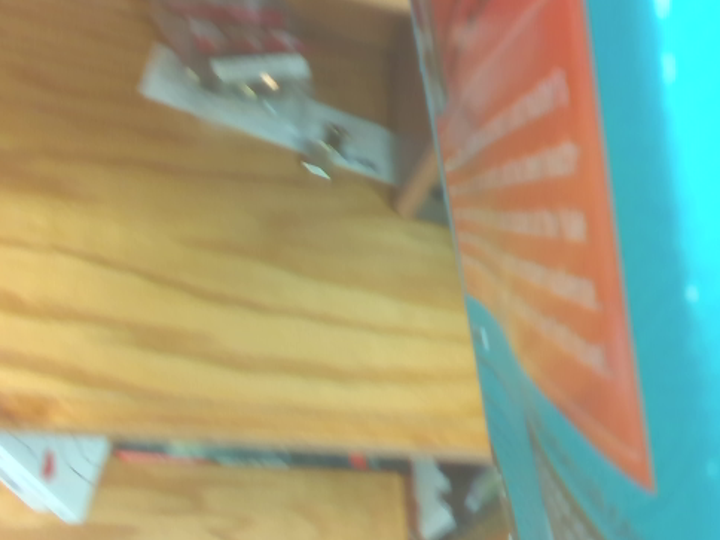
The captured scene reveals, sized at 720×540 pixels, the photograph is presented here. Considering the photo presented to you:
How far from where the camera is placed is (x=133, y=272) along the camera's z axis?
1.821ft

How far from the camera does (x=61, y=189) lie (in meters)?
0.568

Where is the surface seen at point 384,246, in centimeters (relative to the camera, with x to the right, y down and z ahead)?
(1.7, -1.7, 62.7)

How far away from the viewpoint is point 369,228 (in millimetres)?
629

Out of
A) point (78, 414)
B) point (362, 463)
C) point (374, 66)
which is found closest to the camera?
point (78, 414)

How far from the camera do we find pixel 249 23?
0.640 m

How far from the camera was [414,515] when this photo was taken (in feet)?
3.023

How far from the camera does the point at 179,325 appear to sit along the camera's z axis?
0.546 metres

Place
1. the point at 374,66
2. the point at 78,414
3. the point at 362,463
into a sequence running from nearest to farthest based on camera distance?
1. the point at 78,414
2. the point at 374,66
3. the point at 362,463

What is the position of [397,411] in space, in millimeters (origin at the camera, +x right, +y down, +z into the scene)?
(24, 89, 568)

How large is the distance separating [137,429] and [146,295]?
0.084m

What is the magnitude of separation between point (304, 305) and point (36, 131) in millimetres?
202

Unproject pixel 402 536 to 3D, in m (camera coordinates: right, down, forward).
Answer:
(0.044, 0.279, 0.945)

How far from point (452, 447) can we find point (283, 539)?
389 millimetres

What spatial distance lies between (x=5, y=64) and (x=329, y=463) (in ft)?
1.754

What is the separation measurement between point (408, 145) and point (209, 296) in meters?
0.178

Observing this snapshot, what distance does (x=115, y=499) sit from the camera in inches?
33.91

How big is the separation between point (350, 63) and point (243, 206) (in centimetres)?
16.4

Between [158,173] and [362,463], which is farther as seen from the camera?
[362,463]

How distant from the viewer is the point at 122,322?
1.766ft

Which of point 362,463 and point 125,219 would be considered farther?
point 362,463

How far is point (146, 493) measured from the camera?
0.874 metres
